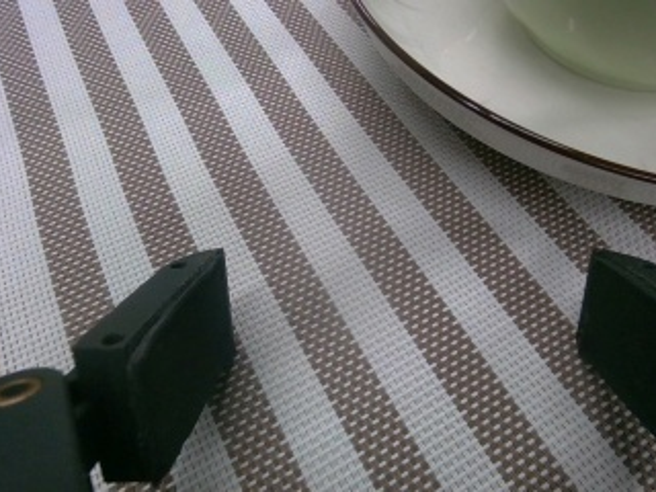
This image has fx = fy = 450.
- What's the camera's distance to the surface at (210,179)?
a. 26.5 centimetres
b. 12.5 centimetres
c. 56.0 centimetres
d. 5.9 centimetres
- b
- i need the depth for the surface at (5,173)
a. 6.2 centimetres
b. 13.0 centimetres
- b
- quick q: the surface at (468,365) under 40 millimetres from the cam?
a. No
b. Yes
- a
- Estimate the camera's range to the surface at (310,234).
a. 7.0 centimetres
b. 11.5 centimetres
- b
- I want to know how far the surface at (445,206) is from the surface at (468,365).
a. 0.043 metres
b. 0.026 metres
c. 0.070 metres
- a
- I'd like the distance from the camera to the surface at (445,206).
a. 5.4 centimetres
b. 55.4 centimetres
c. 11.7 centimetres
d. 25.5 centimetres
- c
